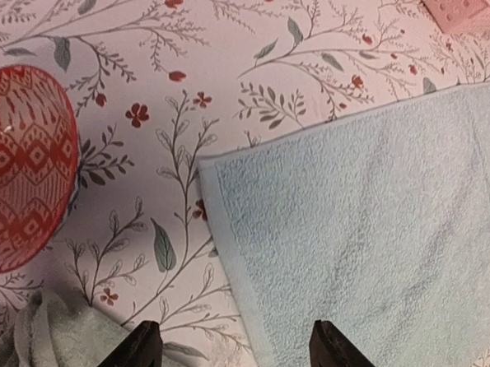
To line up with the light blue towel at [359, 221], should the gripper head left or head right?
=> right
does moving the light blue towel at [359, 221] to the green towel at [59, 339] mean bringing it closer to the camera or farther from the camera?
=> closer
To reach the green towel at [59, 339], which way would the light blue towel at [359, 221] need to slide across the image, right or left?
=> left
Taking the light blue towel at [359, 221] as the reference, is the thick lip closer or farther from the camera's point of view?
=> closer
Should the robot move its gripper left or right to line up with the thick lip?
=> left
